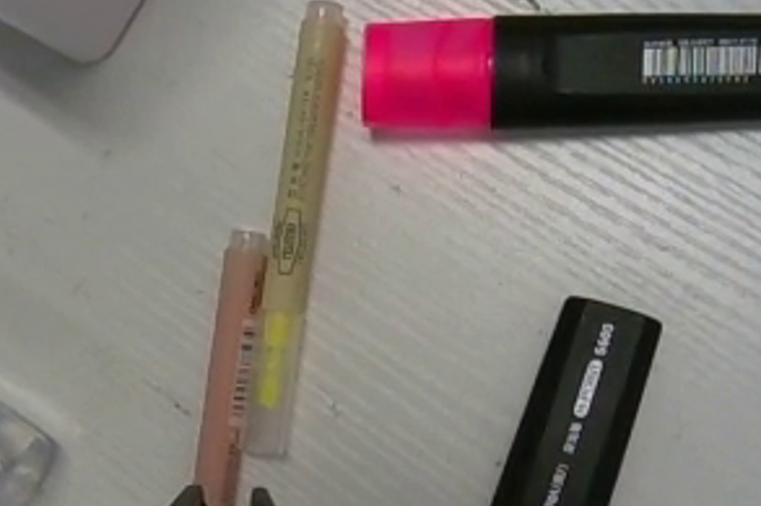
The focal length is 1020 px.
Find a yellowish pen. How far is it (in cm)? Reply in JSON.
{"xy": [299, 201], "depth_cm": 26.5}
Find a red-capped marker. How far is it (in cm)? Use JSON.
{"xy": [593, 68], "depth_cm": 23.9}
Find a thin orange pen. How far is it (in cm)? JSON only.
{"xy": [235, 354], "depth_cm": 27.2}
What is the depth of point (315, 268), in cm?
27.3
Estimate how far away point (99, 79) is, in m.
0.286
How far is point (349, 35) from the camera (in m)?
0.267
